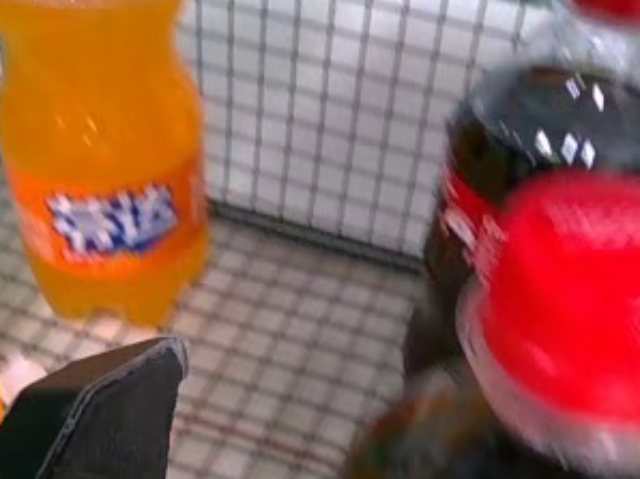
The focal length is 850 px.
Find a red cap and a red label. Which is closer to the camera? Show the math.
Red cap: at (619, 301), depth ≈ 8.4 cm
Red label: at (91, 230), depth ≈ 28.3 cm
Depths: 8.4 < 28.3
Closer: red cap
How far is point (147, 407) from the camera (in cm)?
9.0
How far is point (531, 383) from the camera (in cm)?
9.3
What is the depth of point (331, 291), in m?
0.335
